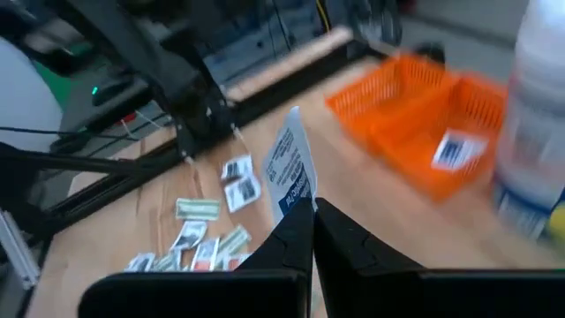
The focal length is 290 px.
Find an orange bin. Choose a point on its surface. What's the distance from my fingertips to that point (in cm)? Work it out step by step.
Where the fingertips would meet: at (314, 207), depth ≈ 10.9 cm
Orange bin: at (463, 109), depth ≈ 39.1 cm
Forward = object depth − fingertip depth = 39.1 − 10.9 = 28.2 cm
Right of the fingertips ≈ 23.3 cm
Down from the fingertips ≈ -8.6 cm
Straight-line distance = √(forward² + right² + down²) = √(28.2² + 23.3² + (-8.6)²) = 37.6 cm
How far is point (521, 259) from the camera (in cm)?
26.5
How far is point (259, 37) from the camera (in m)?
3.19
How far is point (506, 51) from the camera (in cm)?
169.7
